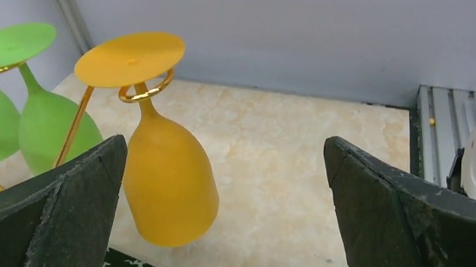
[INFO] the green stem at (32,85) side-to-side offset from the gripper axis: Left: 184 millimetres
[INFO] the green stem at (32,85) depth along approach from the jaw tips: 134 millimetres
